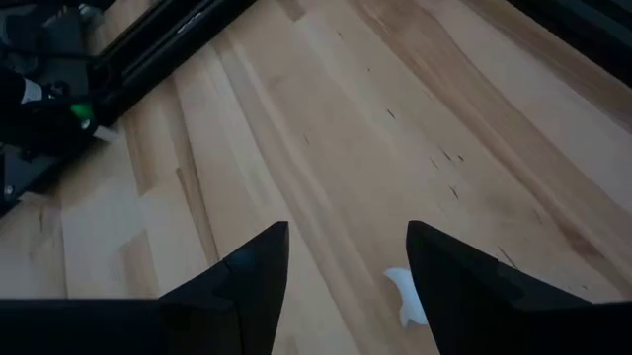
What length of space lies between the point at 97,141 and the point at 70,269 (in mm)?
122

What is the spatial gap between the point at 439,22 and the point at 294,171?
13.3cm

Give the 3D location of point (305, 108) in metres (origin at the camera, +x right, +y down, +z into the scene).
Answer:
(-0.008, -0.049, 0.225)

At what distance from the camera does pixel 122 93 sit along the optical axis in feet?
0.988

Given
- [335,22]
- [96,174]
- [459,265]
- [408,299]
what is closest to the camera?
[459,265]

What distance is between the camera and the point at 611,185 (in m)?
0.144

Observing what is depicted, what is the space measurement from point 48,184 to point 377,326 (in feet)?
1.149

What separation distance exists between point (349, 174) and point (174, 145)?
6.21 inches

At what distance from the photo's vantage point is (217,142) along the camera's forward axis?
24.9cm

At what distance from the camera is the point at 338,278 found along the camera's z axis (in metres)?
0.180

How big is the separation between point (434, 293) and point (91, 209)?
306 mm

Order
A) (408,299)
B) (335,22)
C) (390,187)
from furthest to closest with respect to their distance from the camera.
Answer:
(335,22)
(390,187)
(408,299)

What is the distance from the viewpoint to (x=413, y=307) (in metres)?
0.160

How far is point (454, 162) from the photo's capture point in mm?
174

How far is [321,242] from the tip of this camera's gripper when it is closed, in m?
0.083

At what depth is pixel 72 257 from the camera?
0.274 m

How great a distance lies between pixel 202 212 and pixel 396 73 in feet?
0.537

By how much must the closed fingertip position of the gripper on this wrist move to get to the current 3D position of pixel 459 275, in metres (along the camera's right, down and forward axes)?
(0.022, 0.004, -0.036)

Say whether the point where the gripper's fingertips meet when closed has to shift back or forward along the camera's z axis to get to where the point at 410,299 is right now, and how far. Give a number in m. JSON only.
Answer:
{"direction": "forward", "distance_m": 0.053}

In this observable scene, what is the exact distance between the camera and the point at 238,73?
0.264m

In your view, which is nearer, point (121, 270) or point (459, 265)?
point (459, 265)

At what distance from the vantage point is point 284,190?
0.211 metres

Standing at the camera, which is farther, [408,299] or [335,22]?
[335,22]

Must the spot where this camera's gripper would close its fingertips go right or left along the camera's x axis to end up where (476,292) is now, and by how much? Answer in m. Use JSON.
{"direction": "right", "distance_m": 0.023}

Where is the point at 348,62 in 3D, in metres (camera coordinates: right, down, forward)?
(0.021, -0.081, 0.223)

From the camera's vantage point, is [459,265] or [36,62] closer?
[459,265]

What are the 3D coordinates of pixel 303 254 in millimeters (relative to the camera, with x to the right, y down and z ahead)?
(-8, 45, 192)
